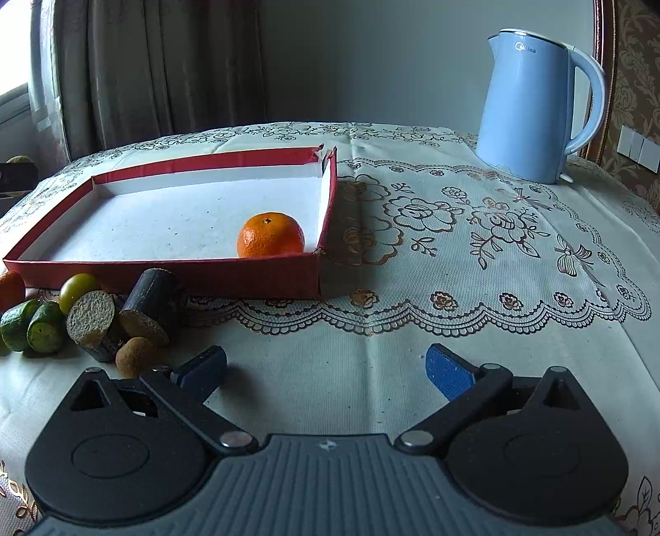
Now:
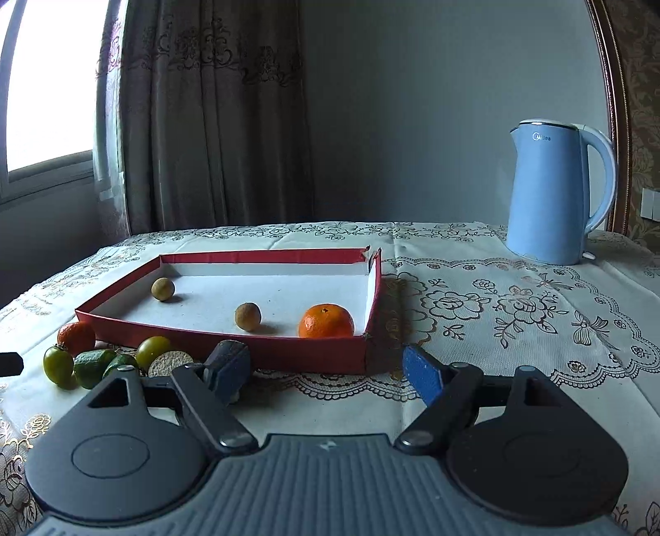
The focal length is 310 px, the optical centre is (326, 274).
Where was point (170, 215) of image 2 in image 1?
[111, 132]
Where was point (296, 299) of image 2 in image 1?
[238, 208]
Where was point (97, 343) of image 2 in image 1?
[28, 292]
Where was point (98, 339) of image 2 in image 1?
[28, 287]
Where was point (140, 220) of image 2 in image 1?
[79, 143]
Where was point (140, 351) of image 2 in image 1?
[62, 294]
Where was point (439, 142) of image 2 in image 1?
[403, 46]
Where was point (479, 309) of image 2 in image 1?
[452, 221]
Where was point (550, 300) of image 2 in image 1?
[529, 219]
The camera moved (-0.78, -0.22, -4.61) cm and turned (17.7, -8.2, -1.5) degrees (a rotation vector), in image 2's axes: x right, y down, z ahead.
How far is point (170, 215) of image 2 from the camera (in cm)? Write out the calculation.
Match in image 1: (111, 132)
Lens distortion: too large to triangulate
Estimated depth: about 82.9 cm
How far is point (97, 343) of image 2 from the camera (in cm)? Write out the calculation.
Match in image 1: (28, 292)
Lens distortion: too large to triangulate
Estimated depth: about 26.0 cm
